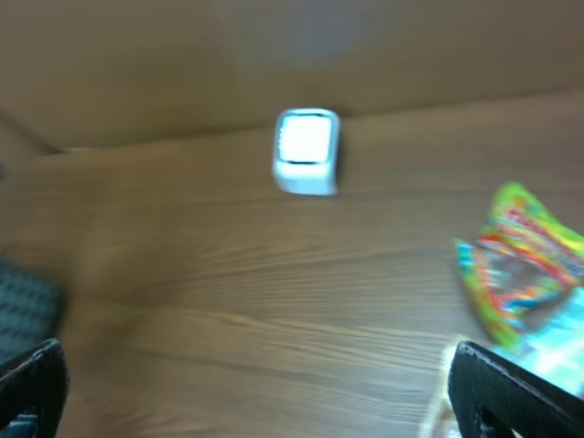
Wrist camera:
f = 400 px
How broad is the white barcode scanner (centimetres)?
Around 10 centimeters, I'd say.

